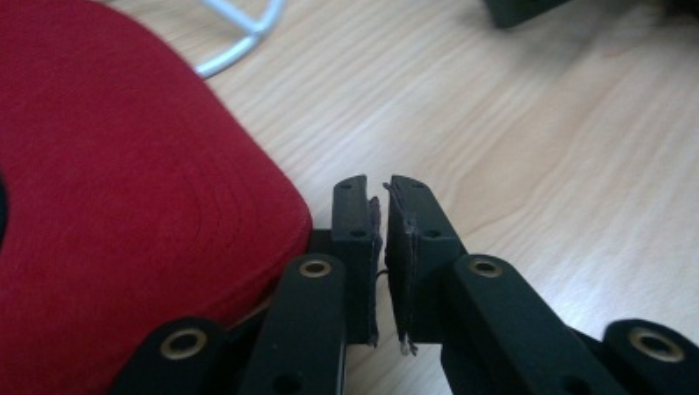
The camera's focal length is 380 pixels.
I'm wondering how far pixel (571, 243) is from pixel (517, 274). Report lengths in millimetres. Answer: Around 80 mm
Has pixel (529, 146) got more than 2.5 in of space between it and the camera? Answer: Yes
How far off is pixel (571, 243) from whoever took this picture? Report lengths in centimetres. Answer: Around 13.3 cm
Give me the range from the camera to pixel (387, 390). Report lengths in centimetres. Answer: Around 10.7 cm
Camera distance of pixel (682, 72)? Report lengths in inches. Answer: Around 7.1 in
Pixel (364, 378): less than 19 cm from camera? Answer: Yes
